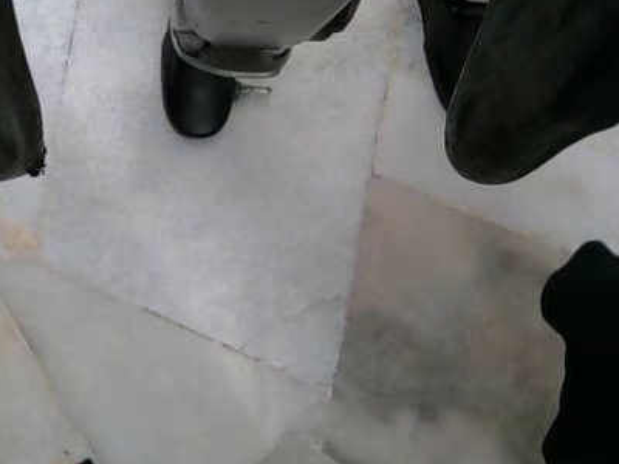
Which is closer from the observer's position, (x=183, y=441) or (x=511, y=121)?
(x=511, y=121)

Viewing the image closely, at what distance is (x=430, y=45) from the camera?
62.5cm

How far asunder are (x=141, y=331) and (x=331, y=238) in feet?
0.694

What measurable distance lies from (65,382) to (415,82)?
0.461 meters

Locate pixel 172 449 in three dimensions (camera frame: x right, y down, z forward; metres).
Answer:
(-0.138, 0.218, 0.607)

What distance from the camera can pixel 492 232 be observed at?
2.194 ft

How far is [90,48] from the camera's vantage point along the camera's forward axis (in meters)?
0.562

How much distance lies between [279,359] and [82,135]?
29.6cm

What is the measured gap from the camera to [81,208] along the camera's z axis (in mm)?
574

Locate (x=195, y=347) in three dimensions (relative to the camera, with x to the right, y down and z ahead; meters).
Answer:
(-0.115, 0.115, 0.607)

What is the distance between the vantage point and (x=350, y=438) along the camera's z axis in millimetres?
649

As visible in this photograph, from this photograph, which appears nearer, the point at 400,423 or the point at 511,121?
the point at 511,121

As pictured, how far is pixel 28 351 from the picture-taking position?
1.874 ft

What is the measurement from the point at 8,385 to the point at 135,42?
35.6 cm

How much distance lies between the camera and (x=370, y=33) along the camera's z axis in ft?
2.052

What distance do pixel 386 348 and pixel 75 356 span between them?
315mm

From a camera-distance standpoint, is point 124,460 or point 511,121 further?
point 124,460

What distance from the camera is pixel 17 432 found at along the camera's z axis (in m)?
0.574

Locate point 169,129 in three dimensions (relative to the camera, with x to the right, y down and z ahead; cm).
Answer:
(-13.8, -10.0, 58.7)

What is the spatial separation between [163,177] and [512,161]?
0.525 m

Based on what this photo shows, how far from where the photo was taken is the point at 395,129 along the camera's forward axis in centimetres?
63.7
